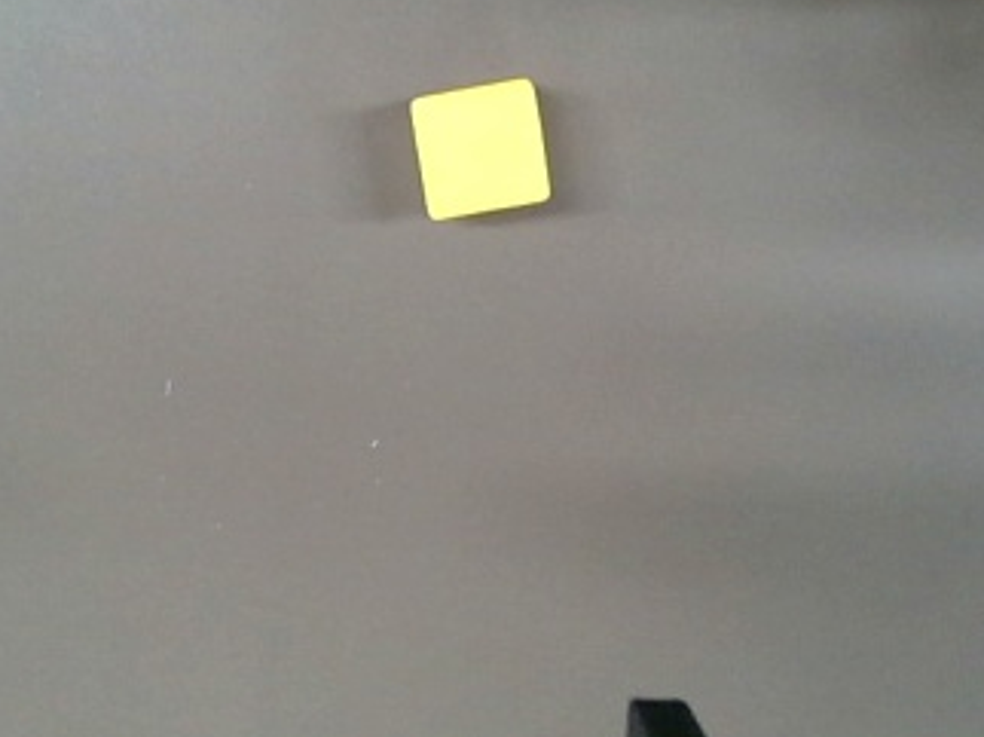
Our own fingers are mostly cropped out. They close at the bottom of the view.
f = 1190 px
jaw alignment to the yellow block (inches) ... 2.3 to the right / 3.4 up
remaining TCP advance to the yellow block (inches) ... 12.7
